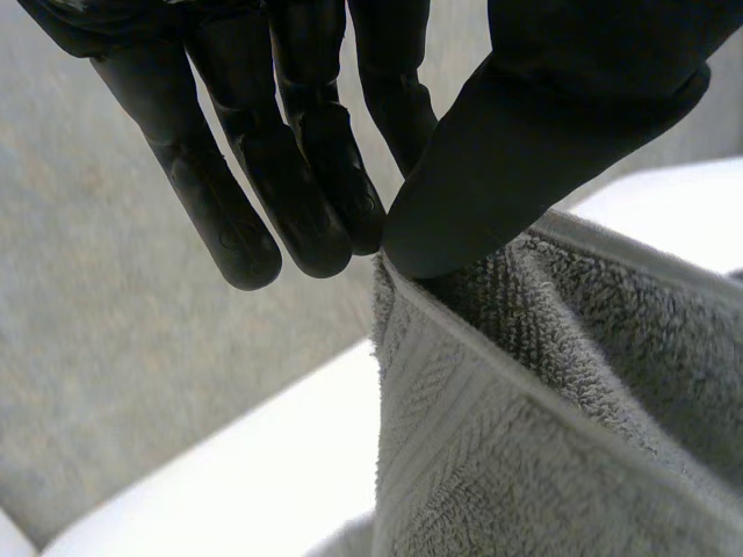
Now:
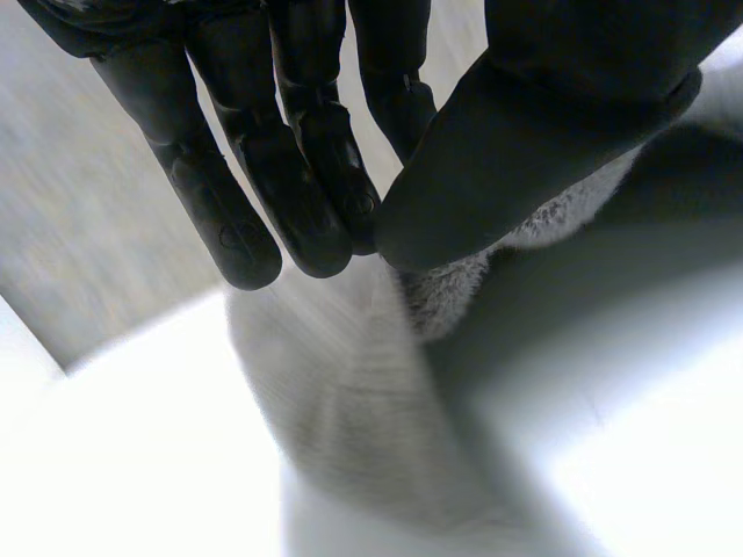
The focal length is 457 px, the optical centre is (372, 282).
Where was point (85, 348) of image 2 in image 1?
[61, 526]
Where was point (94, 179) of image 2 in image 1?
[76, 367]
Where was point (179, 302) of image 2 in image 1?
[153, 467]
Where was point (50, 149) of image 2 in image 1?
[37, 346]
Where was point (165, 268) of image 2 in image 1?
[140, 438]
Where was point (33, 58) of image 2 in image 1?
[27, 273]
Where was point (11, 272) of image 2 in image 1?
out of view
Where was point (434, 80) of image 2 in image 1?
hidden
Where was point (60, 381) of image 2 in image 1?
out of view
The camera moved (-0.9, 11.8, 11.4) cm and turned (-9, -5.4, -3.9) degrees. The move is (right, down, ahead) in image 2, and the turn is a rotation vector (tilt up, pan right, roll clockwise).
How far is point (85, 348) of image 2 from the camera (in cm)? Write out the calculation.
Same point in image 1: (61, 526)
Lens distortion: small
Corrected for the turn = (61, 526) rotated by (9, 5.4, 3.9) degrees = (125, 412)
Disparity in y = 412 - 348 = 64 px
Pixels from centre = 412 - 282 = 130 px
Depth = (focal length * move down - pixels from centre * move ahead) / disparity = (457 * 11.8 - 130 * 11.4) / 64 = (5392.6 - 1482) / 64 = 3910.6 / 64 = 61.1 cm
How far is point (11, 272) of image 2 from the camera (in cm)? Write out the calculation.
Same point in image 1: out of view, so can't triangulate
Depth by eye: about 56.6 cm
